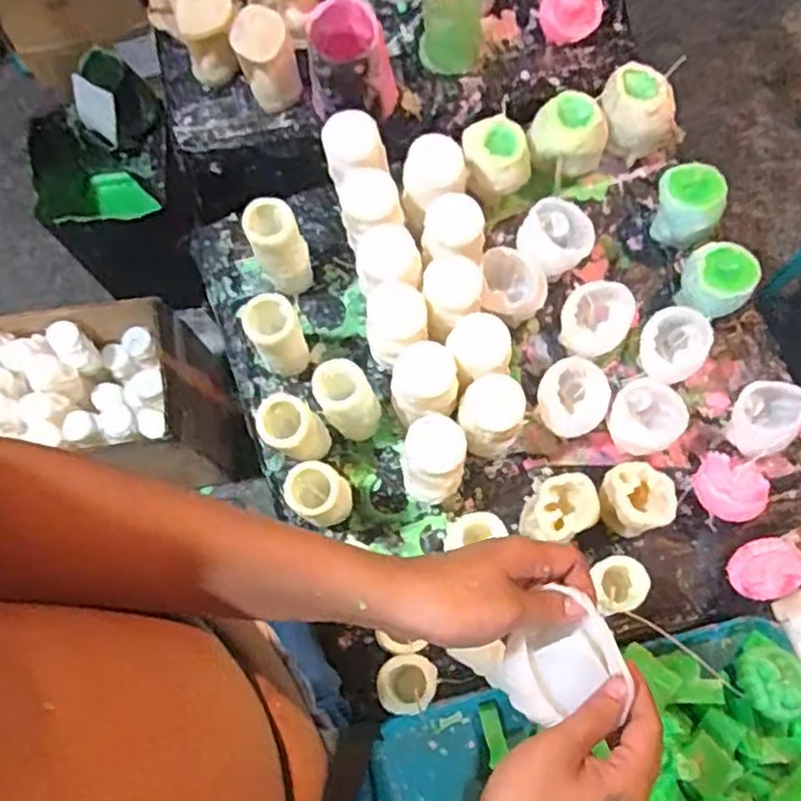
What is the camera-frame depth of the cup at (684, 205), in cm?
77.7
